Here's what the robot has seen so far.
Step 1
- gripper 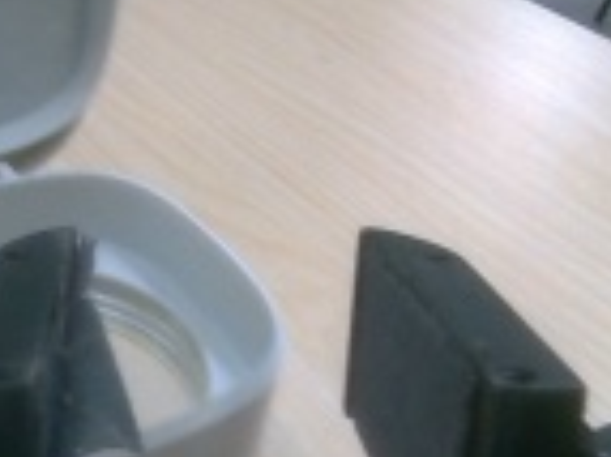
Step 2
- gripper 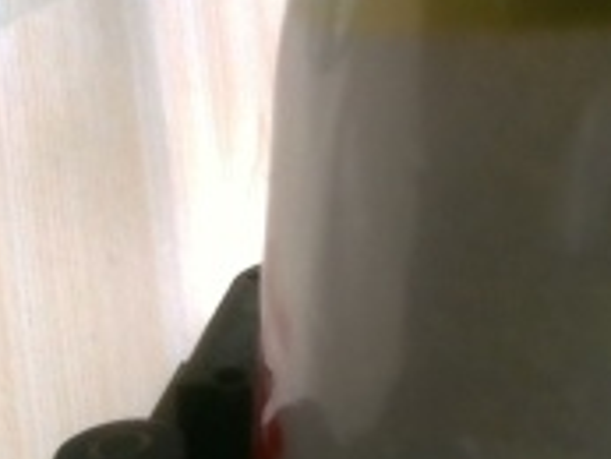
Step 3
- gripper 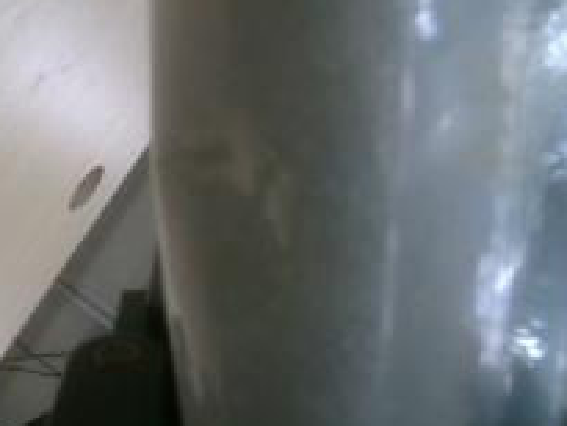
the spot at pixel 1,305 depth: 21.6 in
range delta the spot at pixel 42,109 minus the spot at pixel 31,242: -5.3 in
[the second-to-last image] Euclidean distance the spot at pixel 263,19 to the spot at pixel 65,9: 4.3 in
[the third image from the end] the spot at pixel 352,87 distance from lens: 19.7 in
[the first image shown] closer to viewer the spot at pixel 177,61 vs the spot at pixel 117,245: the spot at pixel 117,245
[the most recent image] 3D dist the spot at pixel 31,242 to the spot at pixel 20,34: 10.2 in
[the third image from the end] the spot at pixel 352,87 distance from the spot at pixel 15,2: 12.8 in
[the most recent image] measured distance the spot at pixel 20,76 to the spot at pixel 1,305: 11.6 in
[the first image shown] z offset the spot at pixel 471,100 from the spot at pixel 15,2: 12.8 in
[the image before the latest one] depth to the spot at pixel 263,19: 13.2 in
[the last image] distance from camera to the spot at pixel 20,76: 13.3 in
